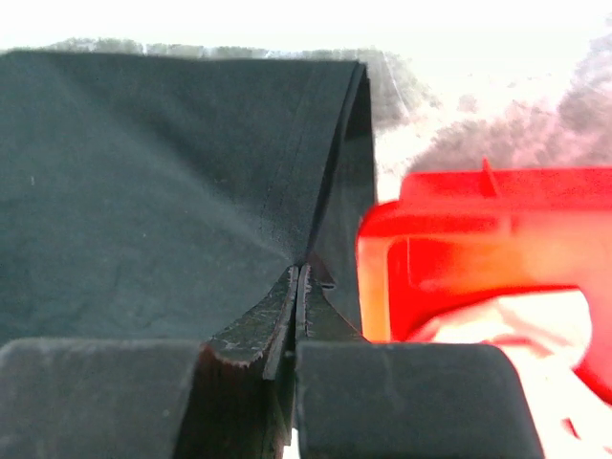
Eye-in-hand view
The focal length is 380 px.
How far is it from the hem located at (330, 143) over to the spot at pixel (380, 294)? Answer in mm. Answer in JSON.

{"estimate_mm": 88}

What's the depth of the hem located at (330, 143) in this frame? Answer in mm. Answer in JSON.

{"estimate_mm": 208}

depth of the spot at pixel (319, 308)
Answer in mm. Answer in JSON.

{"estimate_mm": 98}

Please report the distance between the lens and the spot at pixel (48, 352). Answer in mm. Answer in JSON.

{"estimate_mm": 33}

